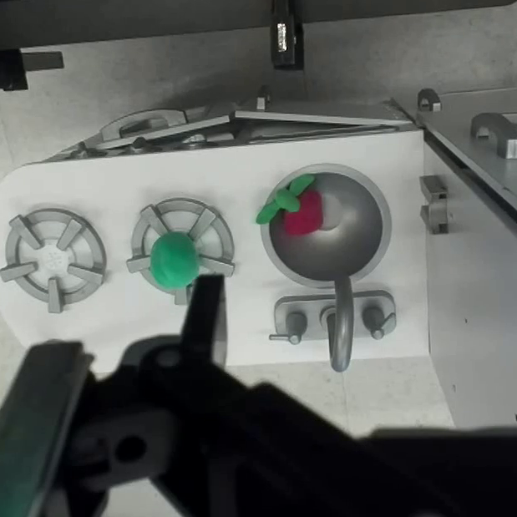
Planning a pinch grasp on the green ball: how wide is it, in centimeters? No need to be exact. Answer in JSON. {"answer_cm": 6}
Guess how far the green ball is from the lens. Answer in centimeters. No need to be exact. Answer in JSON. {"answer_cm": 71}
